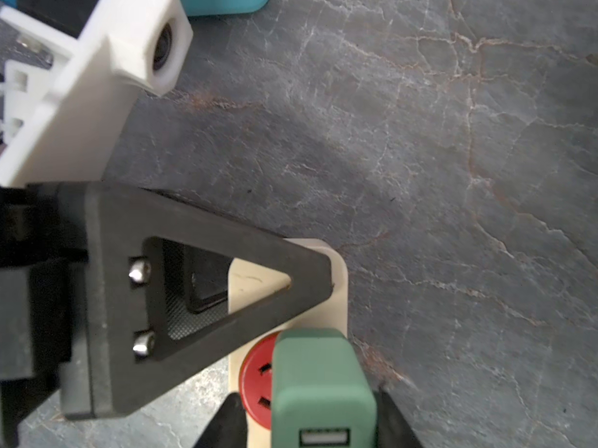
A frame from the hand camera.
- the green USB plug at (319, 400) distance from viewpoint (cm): 8
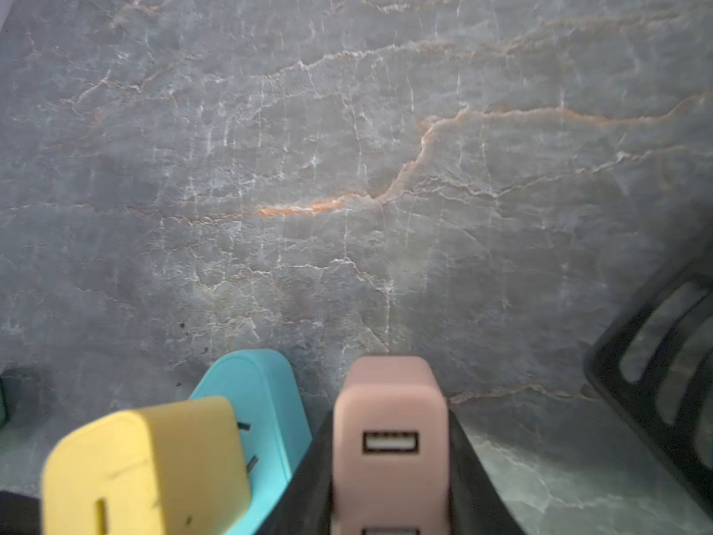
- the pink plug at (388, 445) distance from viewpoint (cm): 7
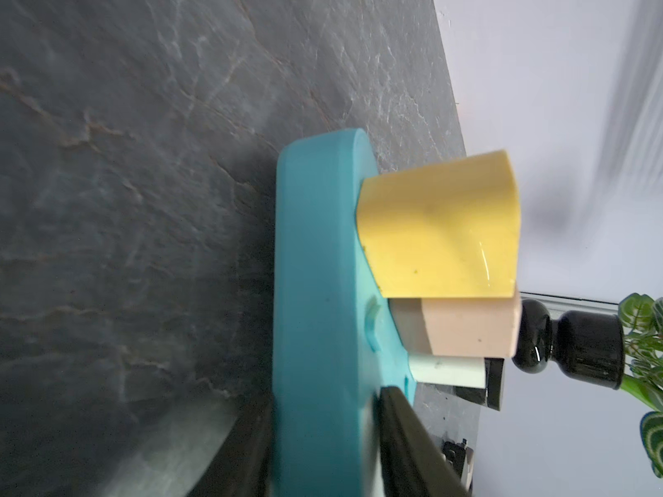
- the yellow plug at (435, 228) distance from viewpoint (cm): 7
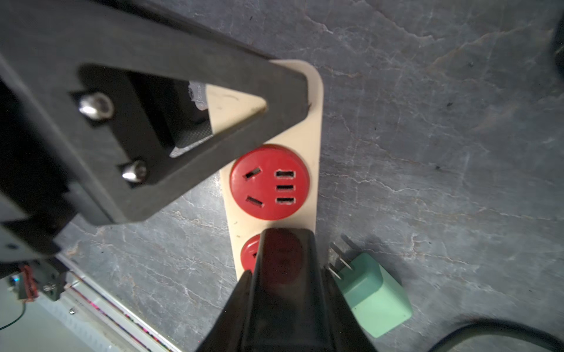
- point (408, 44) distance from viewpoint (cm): 13
